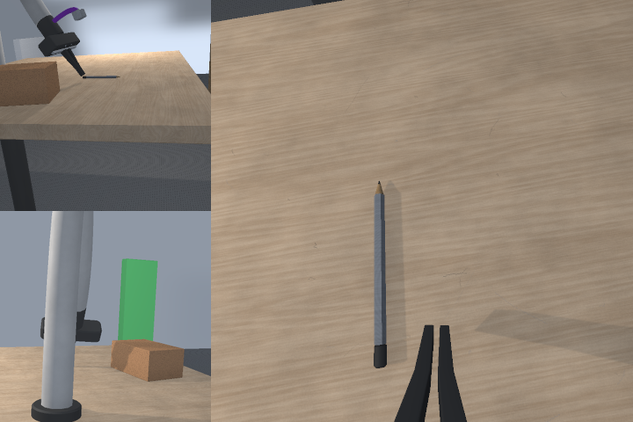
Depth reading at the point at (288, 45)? 268 millimetres.
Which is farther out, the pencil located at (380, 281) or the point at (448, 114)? The point at (448, 114).
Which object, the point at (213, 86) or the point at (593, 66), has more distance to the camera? The point at (213, 86).
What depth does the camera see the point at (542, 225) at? 174 millimetres.
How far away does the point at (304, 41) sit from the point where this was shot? 267 millimetres.
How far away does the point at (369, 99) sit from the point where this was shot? 232 millimetres.
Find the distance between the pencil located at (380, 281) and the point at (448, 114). 145 millimetres.
